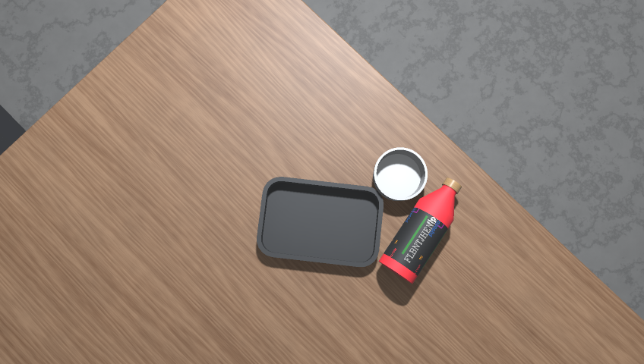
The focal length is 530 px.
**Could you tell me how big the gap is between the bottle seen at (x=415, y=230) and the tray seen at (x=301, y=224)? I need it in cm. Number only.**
0.6

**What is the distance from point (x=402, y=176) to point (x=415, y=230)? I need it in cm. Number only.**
11.3

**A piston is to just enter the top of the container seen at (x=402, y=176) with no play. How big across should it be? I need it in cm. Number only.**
8.2

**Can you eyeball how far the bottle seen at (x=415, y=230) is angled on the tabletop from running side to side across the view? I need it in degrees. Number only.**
56

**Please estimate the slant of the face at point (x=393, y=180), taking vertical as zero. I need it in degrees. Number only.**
90

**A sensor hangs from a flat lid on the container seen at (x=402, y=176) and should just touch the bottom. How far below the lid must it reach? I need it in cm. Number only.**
3.3

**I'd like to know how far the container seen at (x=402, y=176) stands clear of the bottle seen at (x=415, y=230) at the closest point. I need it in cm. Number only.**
0.7

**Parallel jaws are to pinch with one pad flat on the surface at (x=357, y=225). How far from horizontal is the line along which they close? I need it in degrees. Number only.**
90

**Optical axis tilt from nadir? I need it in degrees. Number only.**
7

